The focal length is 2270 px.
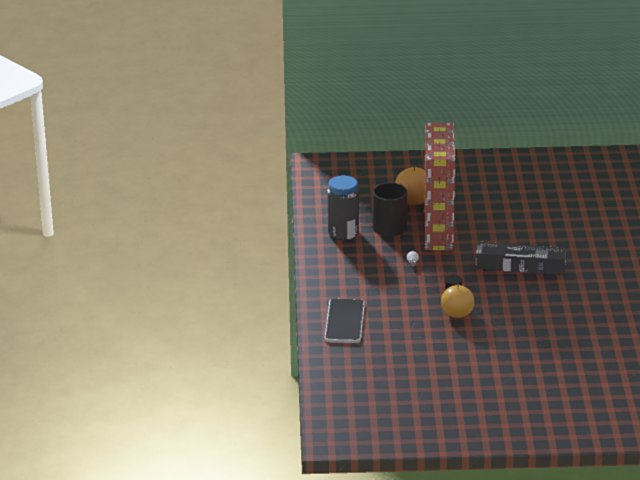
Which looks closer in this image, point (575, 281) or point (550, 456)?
point (550, 456)

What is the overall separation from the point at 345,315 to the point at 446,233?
33.0 centimetres

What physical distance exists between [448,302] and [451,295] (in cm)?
1.5

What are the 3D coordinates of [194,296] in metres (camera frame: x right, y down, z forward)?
(-0.319, 0.144, 5.761)

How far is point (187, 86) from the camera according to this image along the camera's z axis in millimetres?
6730

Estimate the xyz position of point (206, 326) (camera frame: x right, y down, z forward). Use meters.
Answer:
(-0.282, 0.215, 5.644)

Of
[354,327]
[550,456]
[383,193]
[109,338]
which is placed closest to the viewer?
[550,456]

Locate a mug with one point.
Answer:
[389, 209]

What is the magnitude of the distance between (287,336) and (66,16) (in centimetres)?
194.2

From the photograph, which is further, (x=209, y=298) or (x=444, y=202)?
(x=209, y=298)

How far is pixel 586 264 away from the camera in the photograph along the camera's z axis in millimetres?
4659

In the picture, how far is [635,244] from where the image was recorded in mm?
4723

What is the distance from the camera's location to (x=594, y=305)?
4.529 meters

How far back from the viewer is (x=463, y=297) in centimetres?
446.3

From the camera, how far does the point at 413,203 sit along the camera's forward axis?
4.846 meters

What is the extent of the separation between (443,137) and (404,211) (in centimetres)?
18.6

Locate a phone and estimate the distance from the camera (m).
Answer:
[344, 321], 4.477 m

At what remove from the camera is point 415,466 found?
411.8 centimetres

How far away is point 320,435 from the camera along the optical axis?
417.2cm
